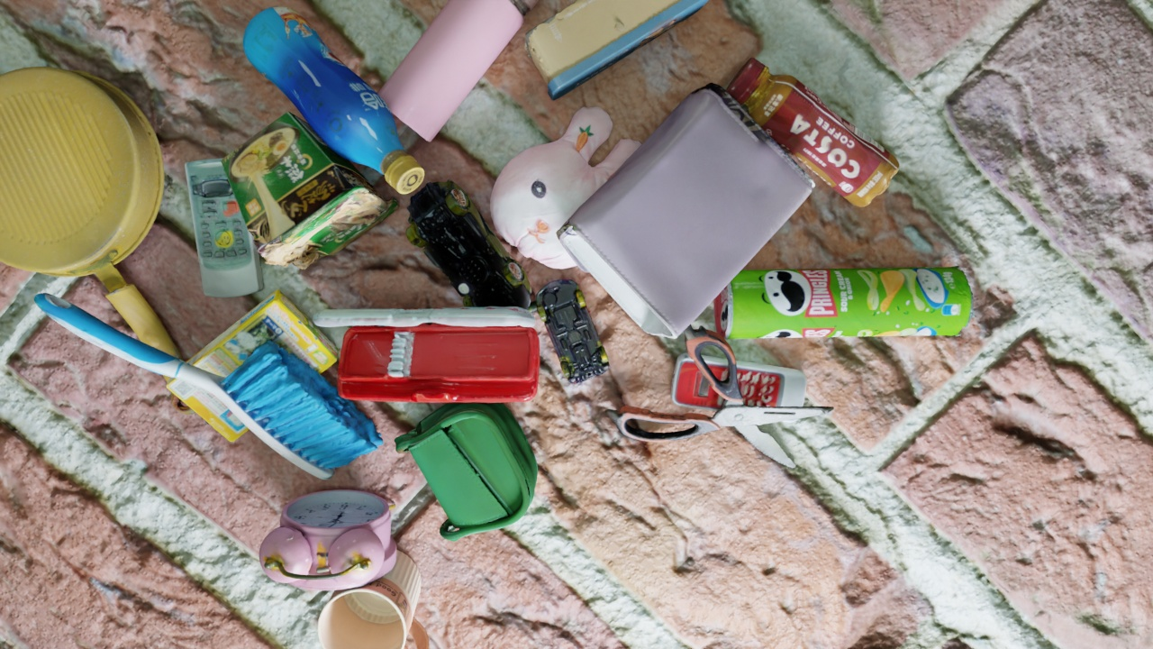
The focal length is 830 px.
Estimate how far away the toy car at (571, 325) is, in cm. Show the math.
Endpoints: (551, 281), (590, 377)
Physical span ≈ 10.4 cm
Apparent span = sqrt((590 - 551)^2 + (377 - 281)^2) = 104 px
Distance from the camera = focal length * physical span / apparent span = 830 * 10.4 / 104 = 83.0 cm
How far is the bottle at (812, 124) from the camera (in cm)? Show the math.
Endpoints: (737, 73), (885, 190)
Physical span ≈ 18.0 cm
Apparent span = sqrt((885 - 737)^2 + (190 - 73)^2) = 189 px
Distance from the camera = focal length * physical span / apparent span = 830 * 18.0 / 189 = 79.0 cm
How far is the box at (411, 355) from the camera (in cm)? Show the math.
Endpoints: (314, 323), (537, 320)
Physical span ≈ 20.9 cm
Apparent span = sqrt((537 - 314)^2 + (323 - 320)^2) = 223 px
Distance from the camera = focal length * physical span / apparent span = 830 * 20.9 / 223 = 77.8 cm
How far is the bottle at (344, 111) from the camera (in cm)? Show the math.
Endpoints: (251, 18), (419, 187)
Physical span ≈ 21.3 cm
Apparent span = sqrt((419 - 251)^2 + (187 - 18)^2) = 238 px
Distance from the camera = focal length * physical span / apparent span = 830 * 21.3 / 238 = 74.3 cm
